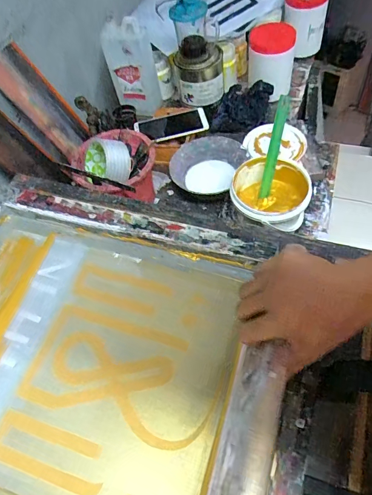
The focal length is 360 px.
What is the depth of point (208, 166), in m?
0.718
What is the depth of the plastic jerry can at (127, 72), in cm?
84.4
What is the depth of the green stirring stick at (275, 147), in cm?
58.1
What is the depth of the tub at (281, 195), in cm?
60.5
